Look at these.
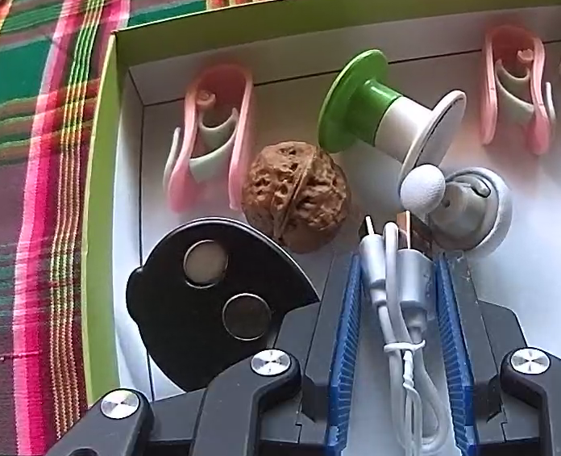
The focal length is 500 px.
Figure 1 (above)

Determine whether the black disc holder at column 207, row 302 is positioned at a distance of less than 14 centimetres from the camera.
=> yep
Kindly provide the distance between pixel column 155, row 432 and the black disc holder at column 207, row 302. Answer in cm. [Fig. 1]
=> 3.9 centimetres
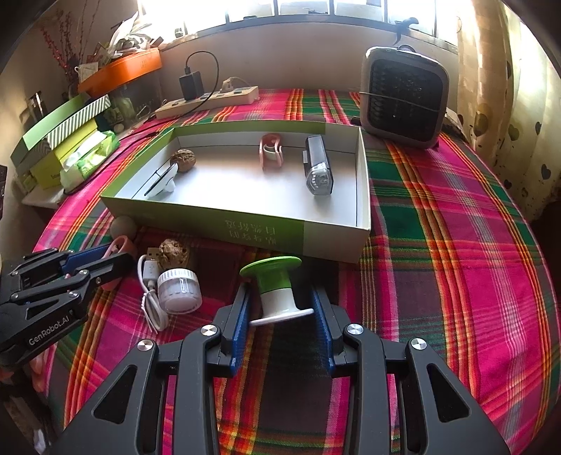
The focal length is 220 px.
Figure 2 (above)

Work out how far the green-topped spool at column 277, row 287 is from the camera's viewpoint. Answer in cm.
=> 10.7 centimetres
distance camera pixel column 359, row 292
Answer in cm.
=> 12.5 centimetres
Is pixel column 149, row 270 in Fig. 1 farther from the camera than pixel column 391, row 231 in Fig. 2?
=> nope
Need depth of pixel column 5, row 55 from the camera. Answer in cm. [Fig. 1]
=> 20.0 centimetres
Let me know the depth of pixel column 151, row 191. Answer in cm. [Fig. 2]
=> 18.1 centimetres
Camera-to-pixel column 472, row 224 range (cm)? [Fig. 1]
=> 11.8 centimetres
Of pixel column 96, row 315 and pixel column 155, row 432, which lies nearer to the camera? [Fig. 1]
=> pixel column 155, row 432
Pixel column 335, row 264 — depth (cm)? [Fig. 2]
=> 13.9 centimetres
